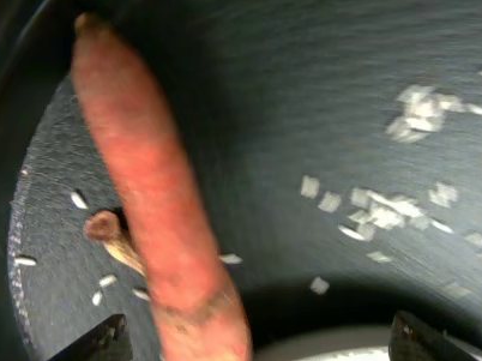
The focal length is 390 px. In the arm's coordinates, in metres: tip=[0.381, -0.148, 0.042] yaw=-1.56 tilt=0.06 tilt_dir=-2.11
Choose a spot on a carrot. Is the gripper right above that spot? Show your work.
Carrot: at (197, 308)
Where the gripper would land: (254, 234)
Error right in the image ≈ -0.018 m
Error up in the image ≈ -0.012 m
Image right, in the arm's axes = (cos(yaw), sin(yaw)) = (cos(-1.56), sin(-1.56)) = (0.011, -1.000)
Image up, in the arm's axes = (-sin(yaw), cos(yaw)) = (1.000, 0.011)
Move = error right × image right + error up × image up = -0.018 × (0.011, -1.000) + (-0.012) × (1.000, 0.011) = (-0.012, 0.018) m
New position = tip + move = (0.381, -0.148) + (-0.012, 0.018) = (0.369, -0.130) m
Distance to move = √((-0.012)² + 0.018²) = 0.022 m
Lined up (within 0.02 m)? 0.022 ≥ 0.02, so no
